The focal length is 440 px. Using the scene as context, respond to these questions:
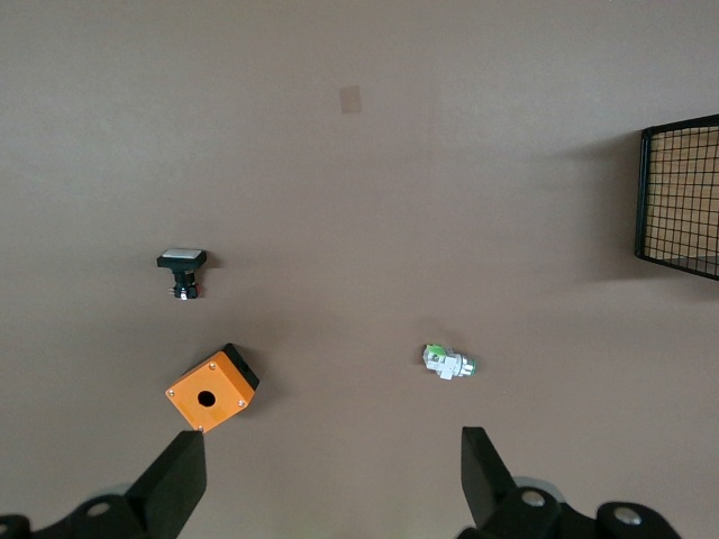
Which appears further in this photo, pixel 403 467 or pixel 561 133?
pixel 403 467

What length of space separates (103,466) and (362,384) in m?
0.396

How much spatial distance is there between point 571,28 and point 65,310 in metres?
0.719

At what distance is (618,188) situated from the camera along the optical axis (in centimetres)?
53.2

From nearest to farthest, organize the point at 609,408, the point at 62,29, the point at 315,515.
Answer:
the point at 62,29 → the point at 609,408 → the point at 315,515

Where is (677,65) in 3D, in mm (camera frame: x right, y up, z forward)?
(366, 242, 502)

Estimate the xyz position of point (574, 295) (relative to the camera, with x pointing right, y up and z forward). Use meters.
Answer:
(0.274, -0.028, 0.561)

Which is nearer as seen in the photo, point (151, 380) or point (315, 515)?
point (151, 380)

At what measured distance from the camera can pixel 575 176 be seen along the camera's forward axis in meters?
0.529

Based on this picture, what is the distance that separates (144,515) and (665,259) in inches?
24.00

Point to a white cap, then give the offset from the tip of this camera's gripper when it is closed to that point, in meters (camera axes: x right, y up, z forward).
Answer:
[183,254], offset (-0.210, 0.087, 0.370)

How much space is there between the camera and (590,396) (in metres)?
0.591

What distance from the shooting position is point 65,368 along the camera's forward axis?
0.592m

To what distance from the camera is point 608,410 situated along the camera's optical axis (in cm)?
59.5

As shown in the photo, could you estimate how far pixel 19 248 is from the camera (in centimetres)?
55.6

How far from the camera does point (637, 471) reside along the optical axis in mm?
613

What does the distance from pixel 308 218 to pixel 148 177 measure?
20.3 centimetres

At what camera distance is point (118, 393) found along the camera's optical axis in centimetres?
59.9
